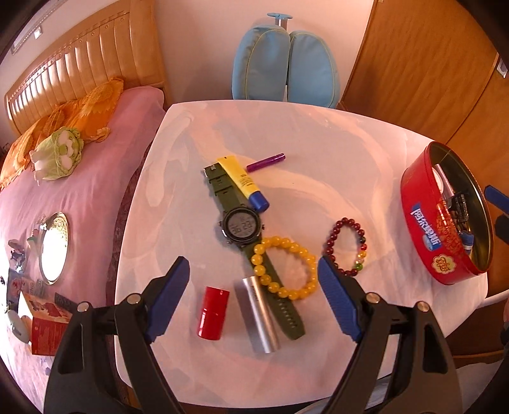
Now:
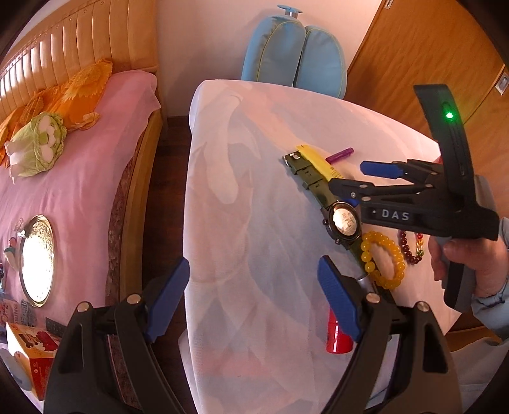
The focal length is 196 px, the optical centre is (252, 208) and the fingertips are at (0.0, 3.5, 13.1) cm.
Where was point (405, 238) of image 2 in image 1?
[331, 247]
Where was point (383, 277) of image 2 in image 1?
[279, 284]
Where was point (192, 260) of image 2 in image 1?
[126, 245]
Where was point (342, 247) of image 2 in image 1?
[237, 248]
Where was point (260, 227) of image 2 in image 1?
[169, 224]
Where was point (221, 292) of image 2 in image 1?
[137, 267]
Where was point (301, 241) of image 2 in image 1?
[197, 237]
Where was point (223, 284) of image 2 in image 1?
[139, 262]
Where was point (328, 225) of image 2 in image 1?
[221, 226]
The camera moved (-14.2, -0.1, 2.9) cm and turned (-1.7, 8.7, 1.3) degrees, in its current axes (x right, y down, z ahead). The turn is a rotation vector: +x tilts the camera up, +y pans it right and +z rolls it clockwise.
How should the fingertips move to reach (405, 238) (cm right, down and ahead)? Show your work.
Match in image 1: (331, 247)
Lens distortion: too large to triangulate
Depth ~ 19.8 cm
Right of the camera ~ 20.2 cm
Down from the camera ~ 3.9 cm
Offset = (right, down, depth) - fingertips = (20.2, 3.9, 19.8) - (0.0, 3.5, 13.1) = (20.2, 0.4, 6.7) cm
Would closing now pinch that exact spot? no
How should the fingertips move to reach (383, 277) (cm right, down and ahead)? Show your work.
Match in image 1: (279, 284)
Lens distortion: too large to triangulate
Depth ~ 16.5 cm
Right of the camera ~ 13.9 cm
Down from the camera ~ 7.3 cm
Offset = (right, down, depth) - fingertips = (13.9, 7.3, 16.5) - (0.0, 3.5, 13.1) = (13.9, 3.8, 3.4) cm
Would closing now pinch that exact spot? no
